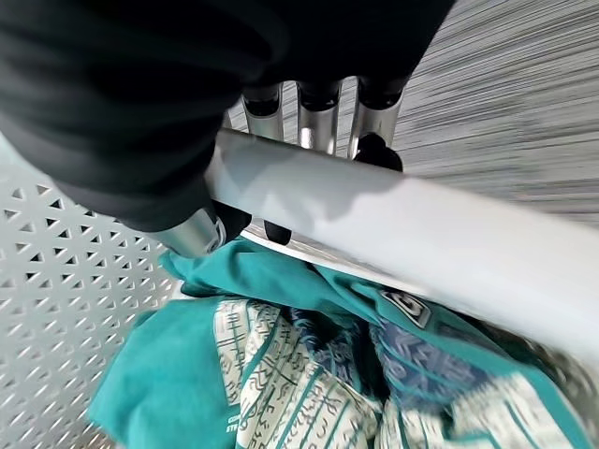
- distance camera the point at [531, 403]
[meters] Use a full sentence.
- The camera is separated from the point at [531, 403] by 0.117 metres.
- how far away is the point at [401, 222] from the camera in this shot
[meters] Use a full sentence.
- Measured from the camera, the point at [401, 222] is 0.083 metres away.
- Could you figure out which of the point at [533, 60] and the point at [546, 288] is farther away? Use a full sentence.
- From the camera's viewpoint, the farther of the point at [533, 60] and the point at [546, 288] is the point at [533, 60].
